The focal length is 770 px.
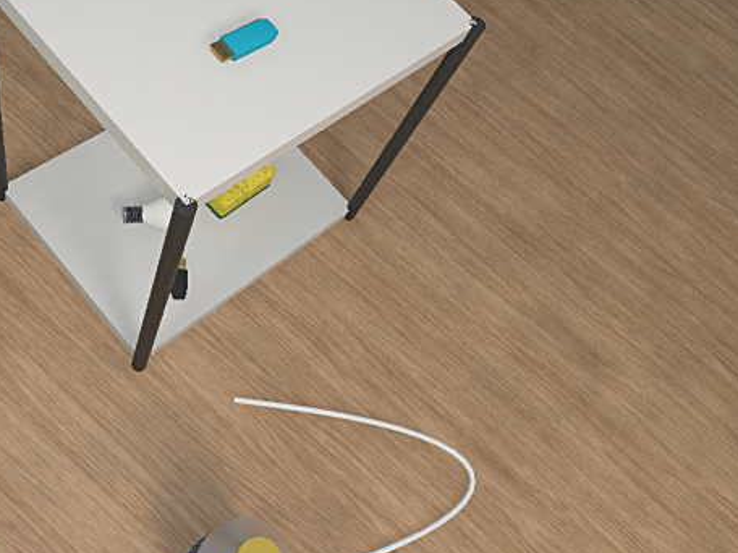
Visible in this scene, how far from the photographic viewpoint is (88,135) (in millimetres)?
735

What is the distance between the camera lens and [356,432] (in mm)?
704

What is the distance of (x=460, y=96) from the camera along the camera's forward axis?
93.4cm

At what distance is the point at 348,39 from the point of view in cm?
52.5

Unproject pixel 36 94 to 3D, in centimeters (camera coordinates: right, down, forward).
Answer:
(-33.0, -18.2, 73.4)

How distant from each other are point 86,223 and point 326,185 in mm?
245

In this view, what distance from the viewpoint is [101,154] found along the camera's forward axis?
2.344 feet

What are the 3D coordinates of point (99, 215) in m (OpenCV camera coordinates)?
(-0.248, -0.057, 0.687)

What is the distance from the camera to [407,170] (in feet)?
2.813

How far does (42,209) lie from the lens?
0.669m

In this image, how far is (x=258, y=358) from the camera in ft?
2.296

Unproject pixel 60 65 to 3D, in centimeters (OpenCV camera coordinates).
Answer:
(-18.3, -12.6, 44.1)

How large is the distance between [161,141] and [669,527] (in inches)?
24.17

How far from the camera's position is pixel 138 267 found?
2.227 feet
